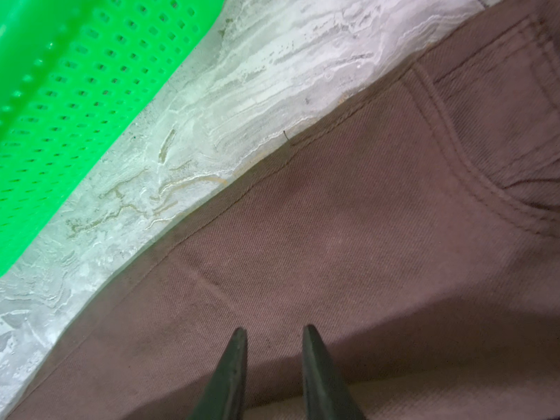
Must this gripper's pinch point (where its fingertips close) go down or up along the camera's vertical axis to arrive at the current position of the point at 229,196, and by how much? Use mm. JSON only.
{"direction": "up", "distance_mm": 57}

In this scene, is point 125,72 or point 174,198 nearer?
point 125,72

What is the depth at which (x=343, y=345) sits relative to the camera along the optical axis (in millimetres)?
138

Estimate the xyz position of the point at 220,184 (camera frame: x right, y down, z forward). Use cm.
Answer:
(-4.0, -1.6, 15.4)

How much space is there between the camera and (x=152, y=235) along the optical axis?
0.548 ft

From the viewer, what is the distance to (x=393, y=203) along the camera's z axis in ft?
0.402

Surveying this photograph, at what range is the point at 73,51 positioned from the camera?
8.4 centimetres

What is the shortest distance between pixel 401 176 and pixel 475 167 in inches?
1.23

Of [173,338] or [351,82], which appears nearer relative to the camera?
[351,82]

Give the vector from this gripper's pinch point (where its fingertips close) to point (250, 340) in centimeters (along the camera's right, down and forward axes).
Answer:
(-1.6, 3.1, 6.0)

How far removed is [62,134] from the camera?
11.2cm

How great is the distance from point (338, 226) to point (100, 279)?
18.4 centimetres

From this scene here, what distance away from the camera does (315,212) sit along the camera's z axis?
0.133 metres

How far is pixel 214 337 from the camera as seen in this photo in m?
0.159

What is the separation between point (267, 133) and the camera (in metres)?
0.144

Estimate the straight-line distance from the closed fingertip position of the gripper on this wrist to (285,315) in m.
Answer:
0.053

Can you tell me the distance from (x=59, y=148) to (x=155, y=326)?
0.122 meters

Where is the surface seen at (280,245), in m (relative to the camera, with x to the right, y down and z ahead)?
(0.000, 0.020, 0.141)

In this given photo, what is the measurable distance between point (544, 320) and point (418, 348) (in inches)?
2.08

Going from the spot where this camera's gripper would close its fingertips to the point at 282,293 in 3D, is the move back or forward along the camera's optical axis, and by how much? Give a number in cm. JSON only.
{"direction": "forward", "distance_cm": 5.0}

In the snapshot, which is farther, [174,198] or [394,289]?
[174,198]

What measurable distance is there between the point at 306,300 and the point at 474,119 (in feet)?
0.398

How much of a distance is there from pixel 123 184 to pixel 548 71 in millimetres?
242

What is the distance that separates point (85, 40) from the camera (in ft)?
0.275

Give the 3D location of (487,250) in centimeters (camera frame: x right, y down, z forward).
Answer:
(9.7, 1.7, 11.3)
